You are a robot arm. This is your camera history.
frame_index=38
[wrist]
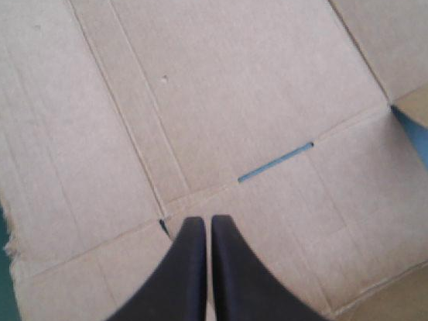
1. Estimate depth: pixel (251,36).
27.9 centimetres
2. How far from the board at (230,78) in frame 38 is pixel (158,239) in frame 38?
12.4 centimetres
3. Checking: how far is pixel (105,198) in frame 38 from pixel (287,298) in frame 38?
21.1 centimetres
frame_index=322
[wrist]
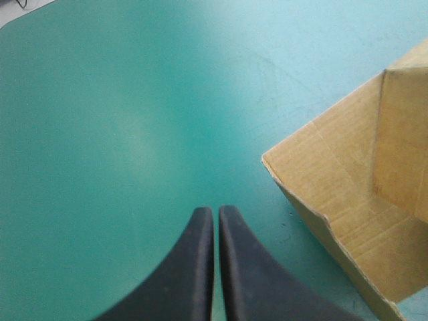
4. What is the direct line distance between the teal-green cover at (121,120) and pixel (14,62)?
22.2 centimetres
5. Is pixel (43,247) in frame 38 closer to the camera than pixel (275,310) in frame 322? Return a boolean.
False
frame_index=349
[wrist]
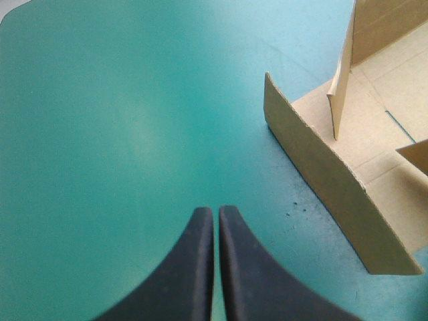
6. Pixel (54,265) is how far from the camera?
38.0 centimetres
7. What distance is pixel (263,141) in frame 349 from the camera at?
35.4 centimetres
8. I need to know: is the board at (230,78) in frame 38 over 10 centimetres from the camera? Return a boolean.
True
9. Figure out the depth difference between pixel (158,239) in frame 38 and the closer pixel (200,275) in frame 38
17.2 centimetres
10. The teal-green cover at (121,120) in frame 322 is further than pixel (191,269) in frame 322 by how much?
34.2 centimetres
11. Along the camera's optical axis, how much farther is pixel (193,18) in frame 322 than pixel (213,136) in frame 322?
6.1 centimetres
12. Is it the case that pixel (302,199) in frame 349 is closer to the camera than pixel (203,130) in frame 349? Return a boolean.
True
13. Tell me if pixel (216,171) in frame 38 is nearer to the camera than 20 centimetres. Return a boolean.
False
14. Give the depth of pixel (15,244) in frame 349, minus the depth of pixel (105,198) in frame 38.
13.6 centimetres
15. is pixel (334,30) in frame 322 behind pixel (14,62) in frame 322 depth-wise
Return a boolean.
False
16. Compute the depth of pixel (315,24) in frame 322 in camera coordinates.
38.8 centimetres
